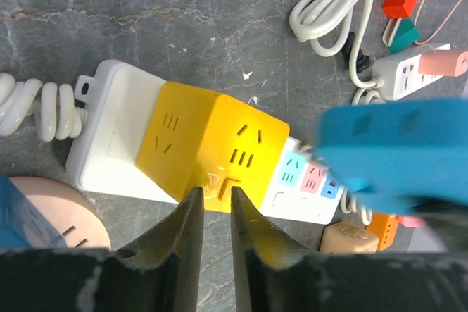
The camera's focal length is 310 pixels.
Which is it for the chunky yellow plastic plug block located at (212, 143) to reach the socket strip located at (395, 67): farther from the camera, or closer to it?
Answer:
farther
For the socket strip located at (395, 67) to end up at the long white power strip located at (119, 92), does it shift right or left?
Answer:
left
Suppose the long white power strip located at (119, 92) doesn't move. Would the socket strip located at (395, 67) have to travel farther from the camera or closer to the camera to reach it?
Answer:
closer
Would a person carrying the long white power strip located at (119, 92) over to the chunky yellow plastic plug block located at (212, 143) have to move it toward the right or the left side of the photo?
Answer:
right
